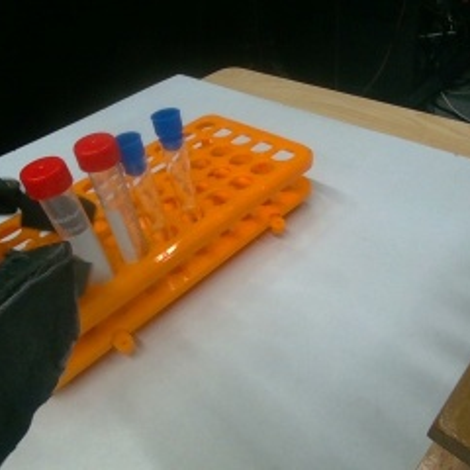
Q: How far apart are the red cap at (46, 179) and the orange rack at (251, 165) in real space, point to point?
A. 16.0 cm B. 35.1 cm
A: A
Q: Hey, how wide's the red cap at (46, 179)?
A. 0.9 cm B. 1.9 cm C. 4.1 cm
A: B
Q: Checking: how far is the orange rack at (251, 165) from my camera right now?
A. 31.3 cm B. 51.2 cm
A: A
